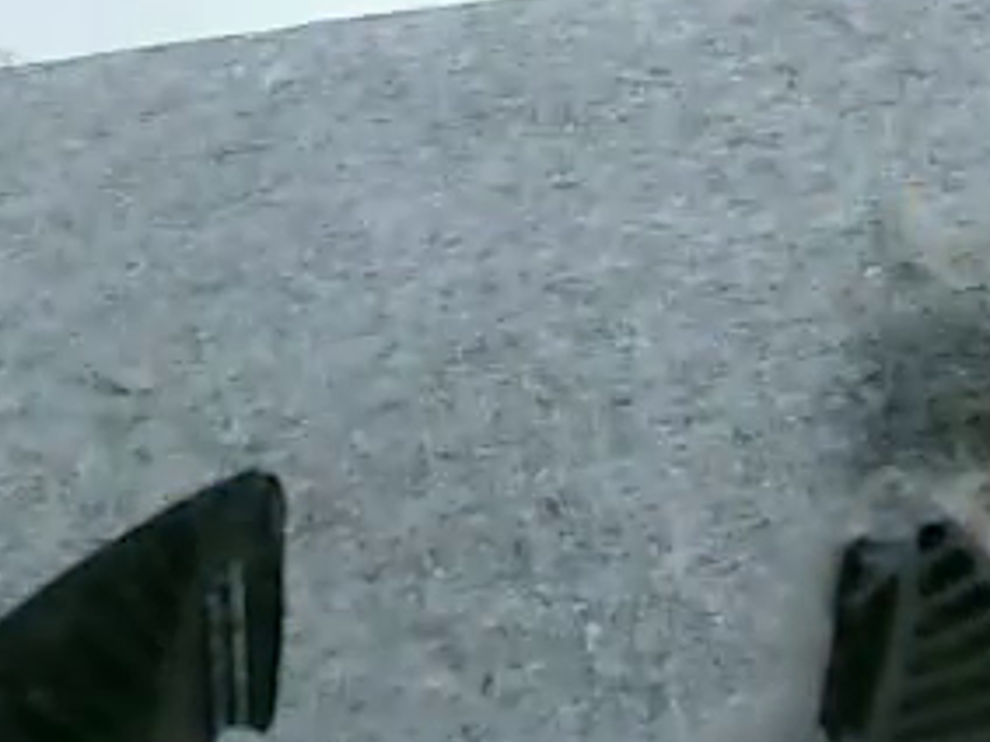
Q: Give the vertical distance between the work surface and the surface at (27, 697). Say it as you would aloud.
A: Thirteen centimetres.
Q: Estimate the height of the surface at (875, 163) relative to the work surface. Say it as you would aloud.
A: Zero centimetres.
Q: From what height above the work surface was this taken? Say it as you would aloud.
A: Twenty centimetres.
